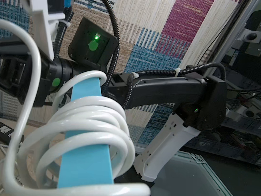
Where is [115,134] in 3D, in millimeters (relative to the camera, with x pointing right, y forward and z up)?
(-12, 111, -24)

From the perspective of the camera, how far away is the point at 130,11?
1.990 feet

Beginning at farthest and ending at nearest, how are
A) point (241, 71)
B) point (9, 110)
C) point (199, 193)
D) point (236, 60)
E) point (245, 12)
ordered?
point (236, 60)
point (241, 71)
point (199, 193)
point (245, 12)
point (9, 110)

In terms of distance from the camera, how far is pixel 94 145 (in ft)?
0.335

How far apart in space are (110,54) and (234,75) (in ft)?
2.653

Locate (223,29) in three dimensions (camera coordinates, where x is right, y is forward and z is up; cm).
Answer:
(33.9, 75.2, 24.4)

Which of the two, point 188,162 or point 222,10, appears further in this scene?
point 188,162

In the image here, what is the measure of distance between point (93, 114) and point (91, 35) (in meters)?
0.188

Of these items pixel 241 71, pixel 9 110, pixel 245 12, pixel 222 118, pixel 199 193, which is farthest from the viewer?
pixel 241 71

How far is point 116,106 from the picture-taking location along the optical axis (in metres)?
0.136

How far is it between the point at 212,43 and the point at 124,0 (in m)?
0.397

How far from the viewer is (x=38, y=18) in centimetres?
18.2

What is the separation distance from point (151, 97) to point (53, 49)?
0.222 m

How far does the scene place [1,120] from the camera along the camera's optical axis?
57.3 cm

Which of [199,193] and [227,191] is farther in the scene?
[227,191]

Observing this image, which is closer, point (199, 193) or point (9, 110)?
point (9, 110)

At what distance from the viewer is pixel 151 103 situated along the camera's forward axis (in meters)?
0.375

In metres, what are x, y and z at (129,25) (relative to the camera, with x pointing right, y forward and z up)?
(-0.012, 0.628, 0.252)

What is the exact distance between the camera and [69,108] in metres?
0.115

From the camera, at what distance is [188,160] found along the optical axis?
984mm

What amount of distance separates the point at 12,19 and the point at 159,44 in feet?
1.853

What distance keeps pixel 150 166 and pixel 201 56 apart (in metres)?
0.501

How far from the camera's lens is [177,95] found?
1.290 ft
